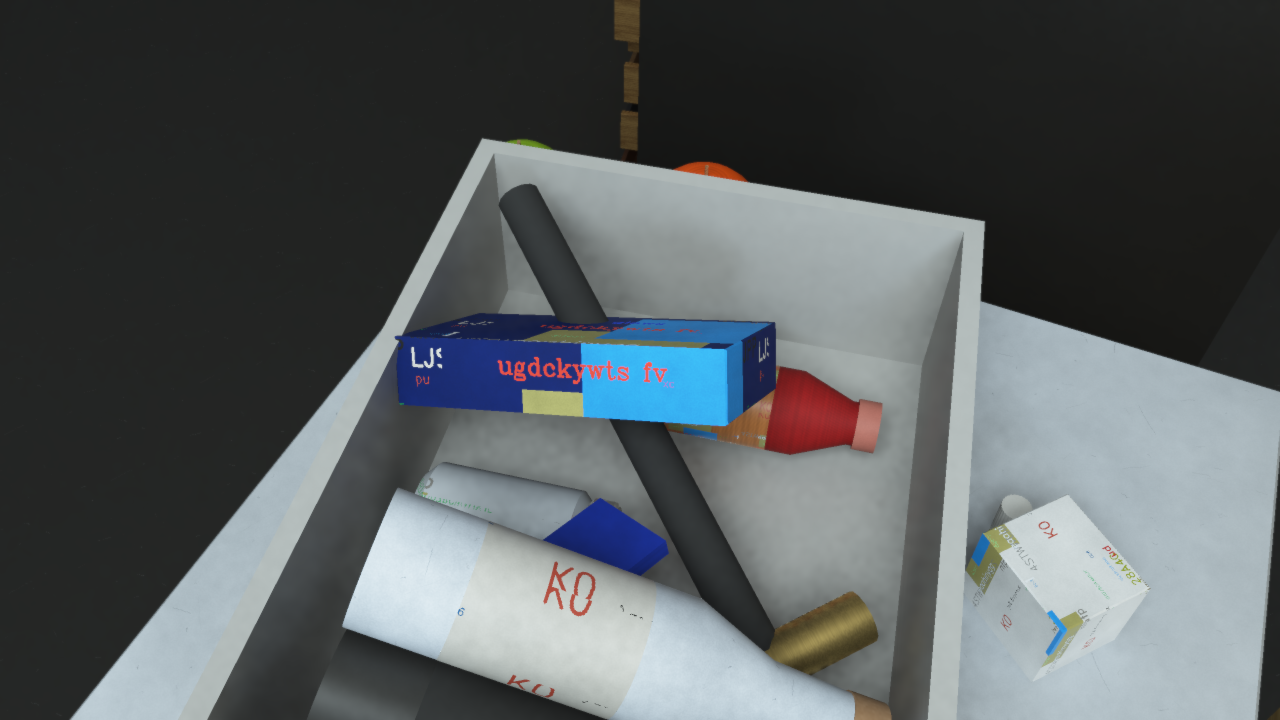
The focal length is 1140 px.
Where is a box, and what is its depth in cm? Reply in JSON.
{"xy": [1051, 586], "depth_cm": 56.6}
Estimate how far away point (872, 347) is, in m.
0.73
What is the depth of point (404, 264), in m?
2.10
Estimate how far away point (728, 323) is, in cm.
59.3
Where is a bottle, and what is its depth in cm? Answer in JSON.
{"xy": [571, 626], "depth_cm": 45.0}
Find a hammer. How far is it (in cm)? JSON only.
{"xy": [675, 482], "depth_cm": 57.1}
